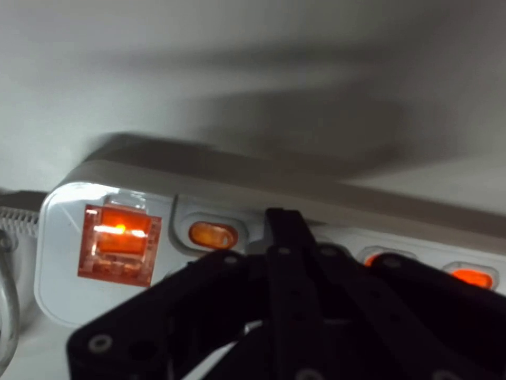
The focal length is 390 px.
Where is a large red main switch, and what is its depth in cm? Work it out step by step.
Position in the image: (119, 245)
Opposite edges: (81, 237), (157, 250)
Span in the image = √((157 − 81)² + (250 − 237)²) = 77 px
Physical span ≈ 3.3 cm
Depth = focal length × physical span ÷ span in the image = 390 × 3.3 ÷ 77 = 16.7 cm
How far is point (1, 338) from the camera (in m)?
0.193
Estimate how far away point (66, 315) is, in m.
0.180
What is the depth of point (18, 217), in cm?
18.6
